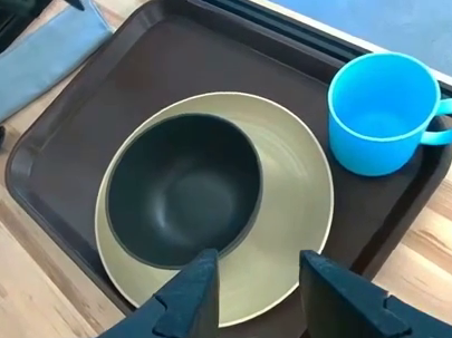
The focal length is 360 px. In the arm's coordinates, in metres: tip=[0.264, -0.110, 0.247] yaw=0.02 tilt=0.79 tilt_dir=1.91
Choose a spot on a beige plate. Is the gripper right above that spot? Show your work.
Beige plate: pixel (294, 219)
Going straight down, the gripper lands at: (326, 322)
Gap right in the picture ≈ -0.022 m
Gap up in the picture ≈ 0.098 m
Picture right, in the arm's axes = (cos(yaw), sin(yaw)) = (cos(0.02), sin(0.02)) = (1.000, 0.020)
Picture up, in the arm's axes = (-sin(yaw), cos(yaw)) = (-0.020, 1.000)
Move = gap right × picture right + gap up × picture up = -0.022 × (1.000, 0.020) + 0.098 × (-0.020, 1.000) = (-0.024, 0.098) m
Goal = tip + move = (0.264, -0.110) + (-0.024, 0.098) = (0.240, -0.012) m
Distance to move = √((-0.024)² + 0.098²) = 0.101 m
Lined up (within 0.02 m)? 0.101 ≥ 0.02, so no
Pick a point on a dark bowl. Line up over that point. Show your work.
Dark bowl: pixel (184, 189)
Going straight down, the gripper lands at: (326, 322)
Gap right in the picture ≈ -0.131 m
Gap up in the picture ≈ 0.135 m
Picture right, in the arm's axes = (cos(yaw), sin(yaw)) = (cos(0.02), sin(0.02)) = (1.000, 0.020)
Picture up, in the arm's axes = (-sin(yaw), cos(yaw)) = (-0.020, 1.000)
Move = gap right × picture right + gap up × picture up = -0.131 × (1.000, 0.020) + 0.135 × (-0.020, 1.000) = (-0.134, 0.132) m
Goal = tip + move = (0.264, -0.110) + (-0.134, 0.132) = (0.130, 0.022) m
Distance to move = √((-0.134)² + 0.132²) = 0.188 m
Lined up before moving (within 0.02 m)? 0.188 ≥ 0.02, so no
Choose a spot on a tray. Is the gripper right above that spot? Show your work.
Tray: pixel (186, 50)
Going straight down, the gripper lands at: (326, 322)
Gap right in the picture ≈ -0.149 m
Gap up in the picture ≈ 0.350 m
Picture right, in the arm's axes = (cos(yaw), sin(yaw)) = (cos(0.02), sin(0.02)) = (1.000, 0.020)
Picture up, in the arm's axes = (-sin(yaw), cos(yaw)) = (-0.020, 1.000)
Move = gap right × picture right + gap up × picture up = -0.149 × (1.000, 0.020) + 0.350 × (-0.020, 1.000) = (-0.156, 0.347) m
Goal = tip + move = (0.264, -0.110) + (-0.156, 0.347) = (0.108, 0.237) m
Distance to move = √((-0.156)² + 0.347²) = 0.380 m
Lined up (within 0.02 m)? 0.380 ≥ 0.02, so no
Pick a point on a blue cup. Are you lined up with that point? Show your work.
Blue cup: pixel (385, 102)
Going straight down, the gripper lands at: (326, 322)
Gap right in the picture ≈ 0.077 m
Gap up in the picture ≈ 0.199 m
Picture right, in the arm's axes = (cos(yaw), sin(yaw)) = (cos(0.02), sin(0.02)) = (1.000, 0.020)
Picture up, in the arm's axes = (-sin(yaw), cos(yaw)) = (-0.020, 1.000)
Move = gap right × picture right + gap up × picture up = 0.077 × (1.000, 0.020) + 0.199 × (-0.020, 1.000) = (0.073, 0.201) m
Goal = tip + move = (0.264, -0.110) + (0.073, 0.201) = (0.337, 0.091) m
Distance to move = √(0.073² + 0.201²) = 0.214 m
Lined up (within 0.02 m)? 0.214 ≥ 0.02, so no
